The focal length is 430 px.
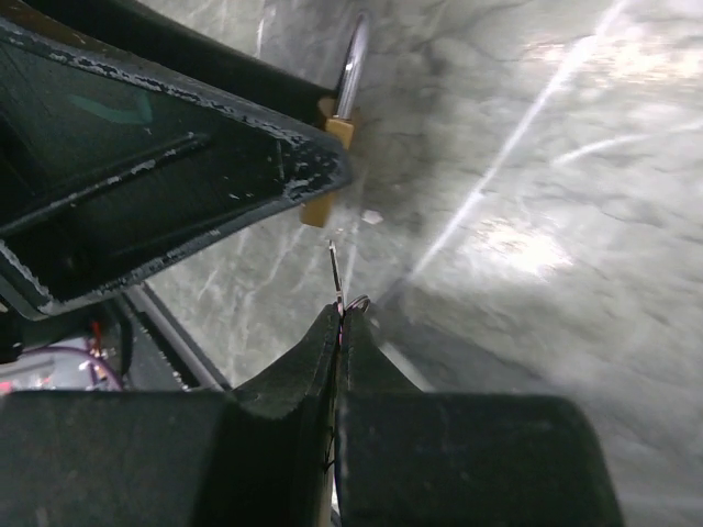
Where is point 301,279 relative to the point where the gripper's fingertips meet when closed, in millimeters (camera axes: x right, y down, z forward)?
(-20, -11, 37)

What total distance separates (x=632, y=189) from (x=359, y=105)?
0.291 feet

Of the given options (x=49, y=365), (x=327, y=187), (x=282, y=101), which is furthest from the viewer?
(x=49, y=365)

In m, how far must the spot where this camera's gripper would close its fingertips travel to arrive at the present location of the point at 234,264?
0.100

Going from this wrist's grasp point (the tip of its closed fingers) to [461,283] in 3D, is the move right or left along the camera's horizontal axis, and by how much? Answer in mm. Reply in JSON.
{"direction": "right", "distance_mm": 36}

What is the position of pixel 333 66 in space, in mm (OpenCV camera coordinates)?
(-9, -70, 155)

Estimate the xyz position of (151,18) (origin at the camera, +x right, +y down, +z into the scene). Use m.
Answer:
(-0.060, -0.070, 0.124)

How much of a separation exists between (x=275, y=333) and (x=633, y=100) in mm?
167

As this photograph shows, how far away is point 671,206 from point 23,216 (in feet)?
0.460

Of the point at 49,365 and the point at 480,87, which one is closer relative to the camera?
the point at 480,87

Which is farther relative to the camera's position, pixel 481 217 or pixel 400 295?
pixel 400 295

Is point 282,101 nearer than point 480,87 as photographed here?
No

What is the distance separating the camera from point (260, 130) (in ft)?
0.336

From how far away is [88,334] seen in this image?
41.8 cm

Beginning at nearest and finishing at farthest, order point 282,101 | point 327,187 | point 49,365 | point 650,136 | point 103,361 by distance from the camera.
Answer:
1. point 650,136
2. point 327,187
3. point 282,101
4. point 103,361
5. point 49,365

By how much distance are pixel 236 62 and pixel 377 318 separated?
9.6 cm

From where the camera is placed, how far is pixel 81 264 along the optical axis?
108mm

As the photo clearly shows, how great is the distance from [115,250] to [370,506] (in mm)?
106

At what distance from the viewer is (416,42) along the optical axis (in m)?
0.128

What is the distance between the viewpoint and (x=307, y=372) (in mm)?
88

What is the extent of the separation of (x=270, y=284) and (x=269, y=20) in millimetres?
114

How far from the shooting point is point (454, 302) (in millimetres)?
132

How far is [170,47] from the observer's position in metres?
0.127

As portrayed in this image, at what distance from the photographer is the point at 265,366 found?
21.9cm

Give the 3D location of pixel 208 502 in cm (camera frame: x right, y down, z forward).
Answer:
(-1.1, 1.8, 3.2)

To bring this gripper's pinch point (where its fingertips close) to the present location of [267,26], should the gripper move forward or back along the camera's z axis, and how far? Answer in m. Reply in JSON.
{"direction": "forward", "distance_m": 0.029}

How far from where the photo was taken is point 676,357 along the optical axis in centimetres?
9.3
